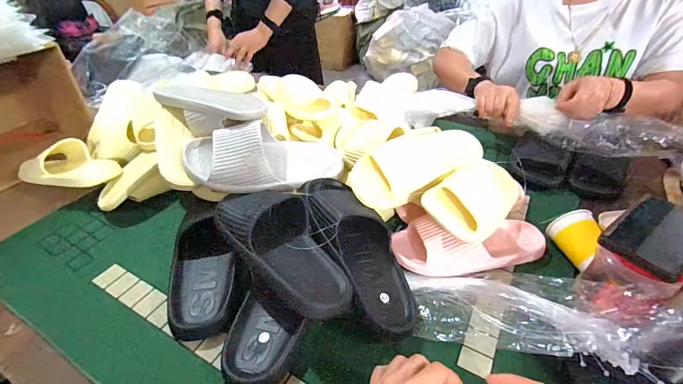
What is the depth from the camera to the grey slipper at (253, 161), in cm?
59.0
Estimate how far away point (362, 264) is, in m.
0.471
